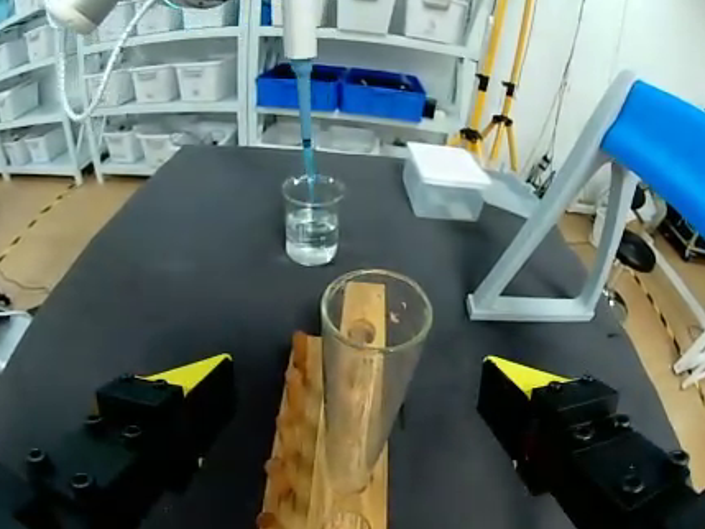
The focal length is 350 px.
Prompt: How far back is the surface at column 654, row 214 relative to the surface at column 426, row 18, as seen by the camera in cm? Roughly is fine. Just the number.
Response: 67

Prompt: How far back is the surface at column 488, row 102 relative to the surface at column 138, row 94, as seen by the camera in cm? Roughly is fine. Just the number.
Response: 42

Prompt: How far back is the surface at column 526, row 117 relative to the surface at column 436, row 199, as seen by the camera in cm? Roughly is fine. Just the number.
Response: 160

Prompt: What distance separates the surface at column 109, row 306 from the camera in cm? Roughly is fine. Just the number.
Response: 30

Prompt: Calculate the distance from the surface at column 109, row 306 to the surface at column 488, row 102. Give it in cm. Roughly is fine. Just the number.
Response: 232

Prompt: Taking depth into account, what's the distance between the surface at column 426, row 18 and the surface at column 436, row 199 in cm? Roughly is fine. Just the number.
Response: 132

